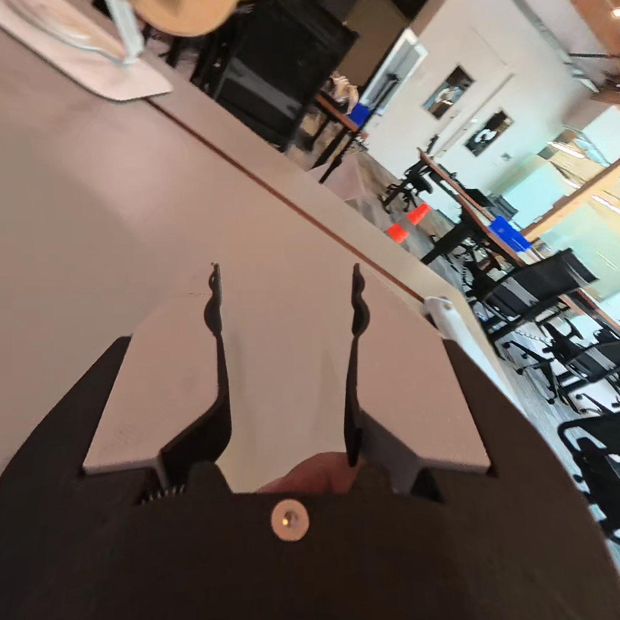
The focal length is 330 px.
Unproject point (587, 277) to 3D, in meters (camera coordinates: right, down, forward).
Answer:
(1.985, -0.256, 2.485)

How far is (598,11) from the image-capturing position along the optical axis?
459.2 cm

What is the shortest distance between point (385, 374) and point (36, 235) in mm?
208

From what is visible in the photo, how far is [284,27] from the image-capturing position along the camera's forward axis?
1375 millimetres

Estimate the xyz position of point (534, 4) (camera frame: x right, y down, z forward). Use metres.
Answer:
(3.311, -4.577, 4.876)

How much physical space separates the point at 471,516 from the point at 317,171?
7.954ft

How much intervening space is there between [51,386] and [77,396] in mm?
95

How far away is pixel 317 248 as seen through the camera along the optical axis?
399 millimetres

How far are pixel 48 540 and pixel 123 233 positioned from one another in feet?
0.693

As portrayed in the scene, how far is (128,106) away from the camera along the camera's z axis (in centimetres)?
32.2

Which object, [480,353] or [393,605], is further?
[480,353]

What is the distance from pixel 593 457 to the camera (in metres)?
1.589

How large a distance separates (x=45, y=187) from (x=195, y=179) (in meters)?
0.147

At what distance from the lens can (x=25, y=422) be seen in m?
0.127

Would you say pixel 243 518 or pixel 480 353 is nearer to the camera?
pixel 243 518

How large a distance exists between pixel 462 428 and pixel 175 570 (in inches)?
2.28

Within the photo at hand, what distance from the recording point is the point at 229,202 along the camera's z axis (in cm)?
33.3

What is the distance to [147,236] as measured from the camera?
0.756 feet

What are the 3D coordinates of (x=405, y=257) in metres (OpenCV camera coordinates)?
(0.174, -0.102, 0.616)

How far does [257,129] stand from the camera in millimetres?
1707
